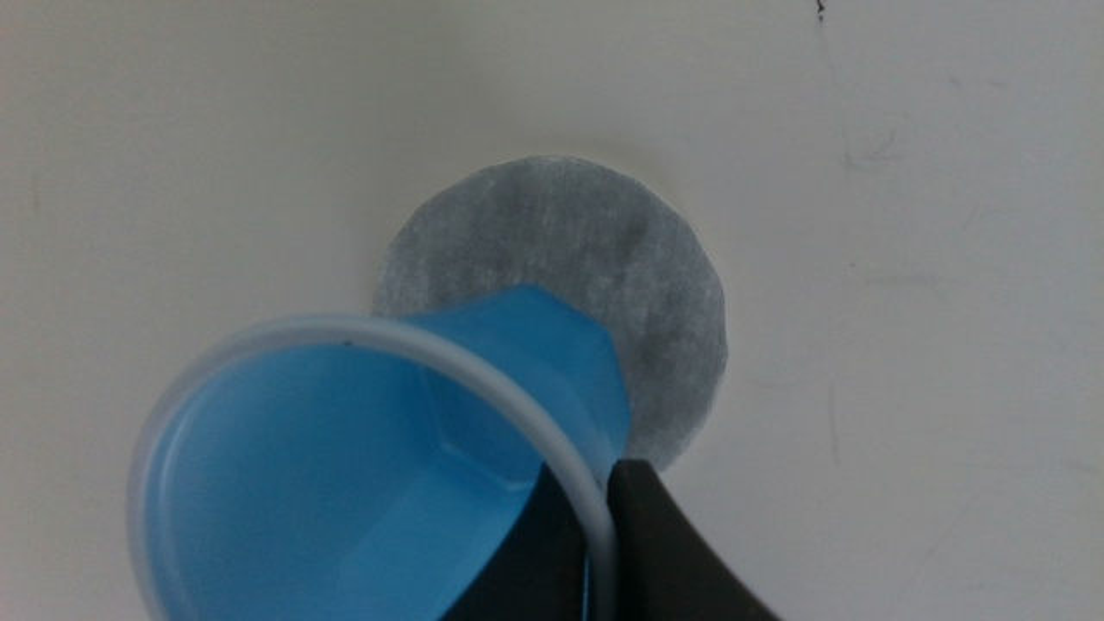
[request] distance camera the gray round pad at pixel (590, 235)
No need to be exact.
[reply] 188 mm
